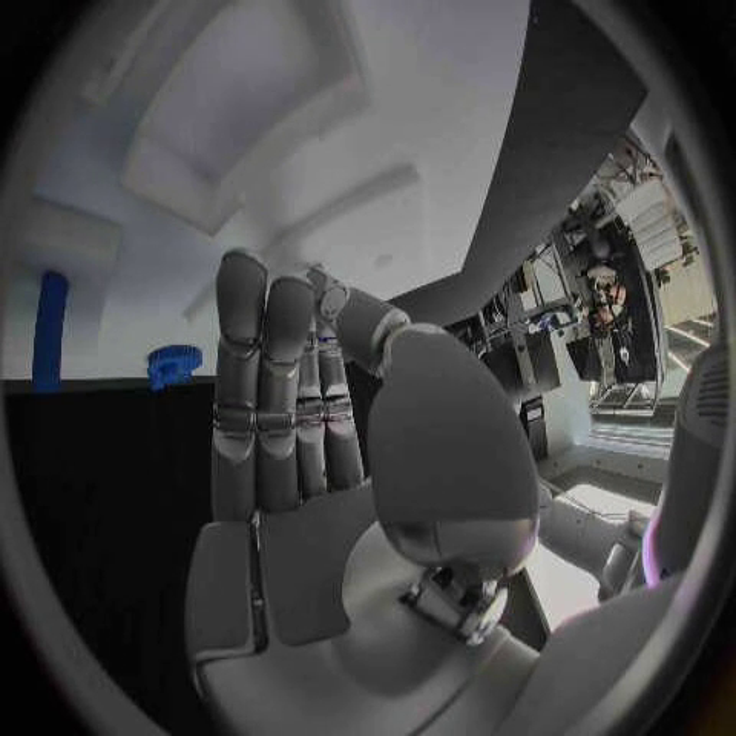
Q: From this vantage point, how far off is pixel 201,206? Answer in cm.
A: Around 5.9cm.
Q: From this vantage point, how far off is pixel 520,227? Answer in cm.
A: Around 15.1cm.
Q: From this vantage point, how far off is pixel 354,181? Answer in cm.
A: Around 8.1cm.
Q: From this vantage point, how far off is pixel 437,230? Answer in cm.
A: Around 13.3cm.
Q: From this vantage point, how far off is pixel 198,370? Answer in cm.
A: Around 24.2cm.
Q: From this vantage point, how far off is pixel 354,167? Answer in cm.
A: Around 7.4cm.
